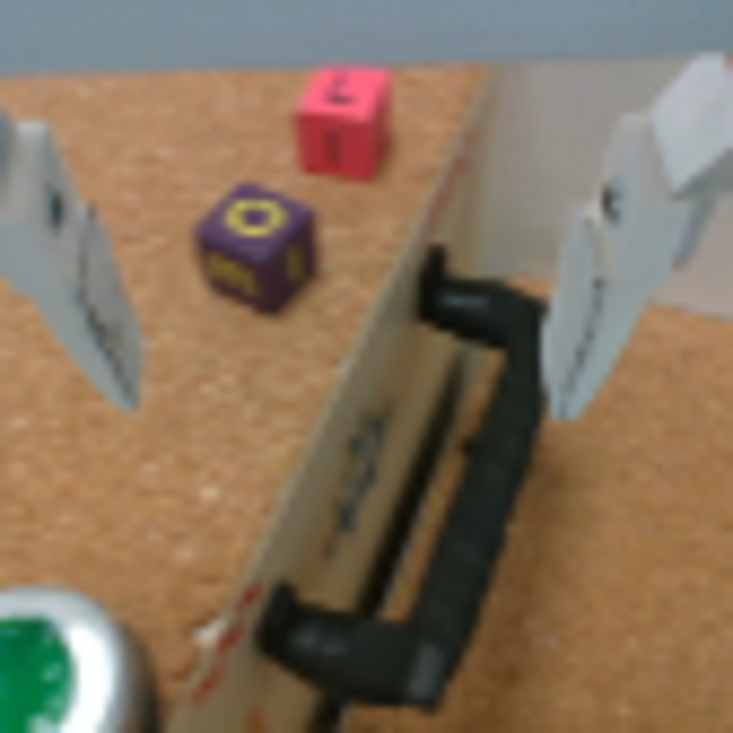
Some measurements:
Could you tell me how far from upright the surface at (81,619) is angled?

approximately 72 degrees

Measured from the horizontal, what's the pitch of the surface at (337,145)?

approximately 90 degrees

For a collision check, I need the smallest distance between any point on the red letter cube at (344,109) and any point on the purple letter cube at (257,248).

approximately 4.8 cm

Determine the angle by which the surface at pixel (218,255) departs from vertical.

approximately 1 degree

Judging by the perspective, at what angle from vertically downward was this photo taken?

approximately 36 degrees

